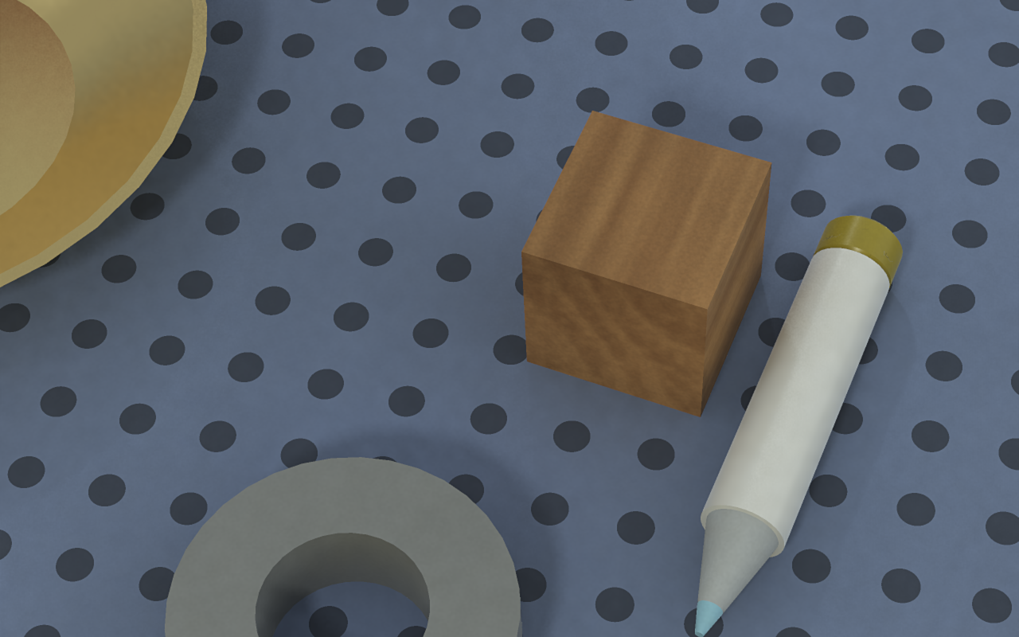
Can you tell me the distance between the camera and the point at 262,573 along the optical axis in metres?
0.42

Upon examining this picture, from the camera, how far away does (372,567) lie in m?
0.43

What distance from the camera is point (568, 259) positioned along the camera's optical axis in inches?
17.07

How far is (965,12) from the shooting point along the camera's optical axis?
51.7 centimetres

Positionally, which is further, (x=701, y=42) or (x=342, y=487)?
(x=701, y=42)

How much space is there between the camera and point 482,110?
0.51 meters

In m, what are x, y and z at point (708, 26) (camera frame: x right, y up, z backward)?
(0.045, 0.067, -0.517)

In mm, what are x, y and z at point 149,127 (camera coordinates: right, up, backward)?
(-76, 41, -479)

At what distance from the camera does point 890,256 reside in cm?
46.1

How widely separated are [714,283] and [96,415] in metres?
0.13

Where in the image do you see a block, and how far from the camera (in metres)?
[645, 262], 0.432 metres

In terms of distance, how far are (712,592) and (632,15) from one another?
15.6cm

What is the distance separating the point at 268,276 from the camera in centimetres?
48.1

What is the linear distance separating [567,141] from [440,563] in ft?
0.39

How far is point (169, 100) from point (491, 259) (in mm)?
76

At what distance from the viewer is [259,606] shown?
418 mm

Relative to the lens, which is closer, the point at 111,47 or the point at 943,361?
the point at 943,361

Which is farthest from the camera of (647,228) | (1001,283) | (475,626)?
(1001,283)
